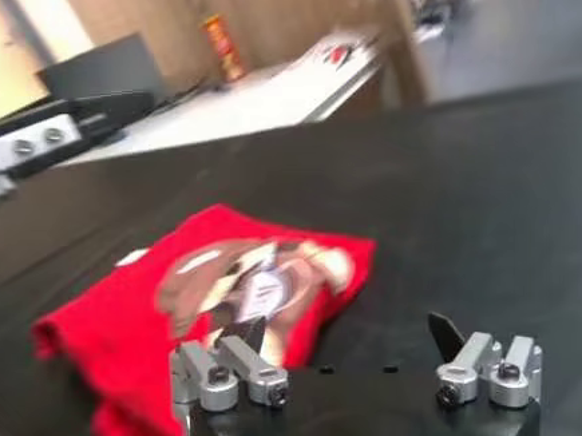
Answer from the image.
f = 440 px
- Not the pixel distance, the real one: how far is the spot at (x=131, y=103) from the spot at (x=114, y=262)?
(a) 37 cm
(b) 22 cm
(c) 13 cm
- (a) 37 cm
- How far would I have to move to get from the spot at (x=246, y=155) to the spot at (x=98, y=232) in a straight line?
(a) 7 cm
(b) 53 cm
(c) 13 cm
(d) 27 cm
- (d) 27 cm
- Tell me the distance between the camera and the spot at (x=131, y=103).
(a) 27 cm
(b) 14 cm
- (a) 27 cm
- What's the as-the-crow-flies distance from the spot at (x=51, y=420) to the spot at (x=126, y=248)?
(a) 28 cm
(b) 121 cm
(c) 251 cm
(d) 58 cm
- (a) 28 cm
